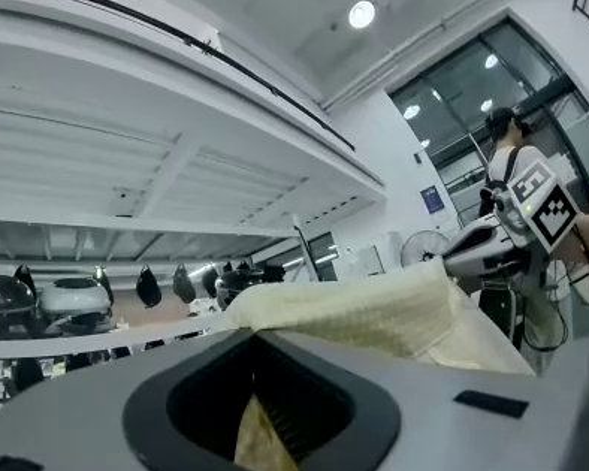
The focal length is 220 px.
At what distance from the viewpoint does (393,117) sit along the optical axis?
4.33m

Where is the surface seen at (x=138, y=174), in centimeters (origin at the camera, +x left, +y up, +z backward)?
(158.2, 62.0, -189.8)

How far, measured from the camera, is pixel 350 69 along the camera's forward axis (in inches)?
174.95

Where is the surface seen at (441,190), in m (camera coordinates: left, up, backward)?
(-2.710, 0.763, -3.852)

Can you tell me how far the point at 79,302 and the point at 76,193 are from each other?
2.08 m

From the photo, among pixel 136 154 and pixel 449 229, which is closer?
pixel 136 154

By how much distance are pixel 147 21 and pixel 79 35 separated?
1.22 m

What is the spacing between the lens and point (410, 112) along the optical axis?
4.34 m

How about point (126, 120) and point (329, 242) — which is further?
point (329, 242)

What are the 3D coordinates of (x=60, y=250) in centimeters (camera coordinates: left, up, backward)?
(111.8, -10.1, -74.2)

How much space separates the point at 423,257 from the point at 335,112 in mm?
3962

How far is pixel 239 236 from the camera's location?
1.27 m

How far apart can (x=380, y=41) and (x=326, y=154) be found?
376.2cm

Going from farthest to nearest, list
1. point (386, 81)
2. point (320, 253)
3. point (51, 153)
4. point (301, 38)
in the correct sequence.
point (320, 253) → point (386, 81) → point (301, 38) → point (51, 153)

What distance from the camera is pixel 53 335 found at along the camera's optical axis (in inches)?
18.51

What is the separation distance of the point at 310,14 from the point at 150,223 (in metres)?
4.78

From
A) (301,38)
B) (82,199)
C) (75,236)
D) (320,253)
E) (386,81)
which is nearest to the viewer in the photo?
(75,236)

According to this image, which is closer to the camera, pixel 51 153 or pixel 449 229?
pixel 51 153

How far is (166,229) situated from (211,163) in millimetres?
1592

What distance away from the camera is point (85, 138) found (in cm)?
123.2

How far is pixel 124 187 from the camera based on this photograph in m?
2.00

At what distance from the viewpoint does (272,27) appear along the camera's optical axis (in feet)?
10.41

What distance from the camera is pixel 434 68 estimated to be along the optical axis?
3.89m
